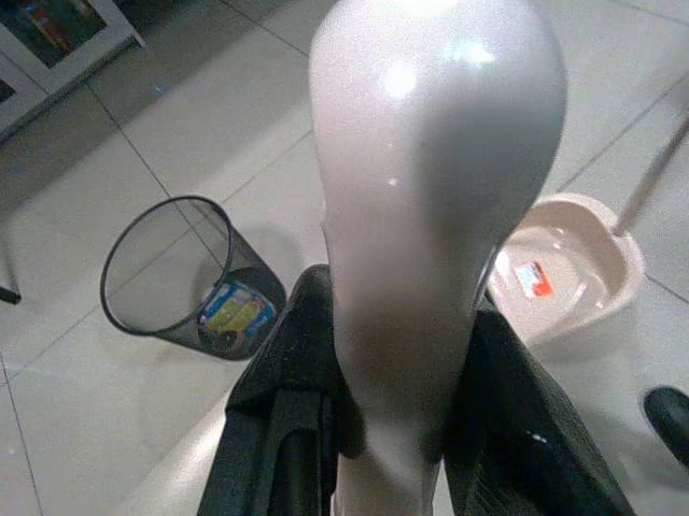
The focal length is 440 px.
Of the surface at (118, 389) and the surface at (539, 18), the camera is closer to the surface at (539, 18).
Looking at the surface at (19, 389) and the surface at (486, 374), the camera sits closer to the surface at (486, 374).
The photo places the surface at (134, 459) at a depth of 788 mm.
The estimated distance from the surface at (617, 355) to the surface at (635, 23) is 696 mm.
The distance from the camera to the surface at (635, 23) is 894 mm.
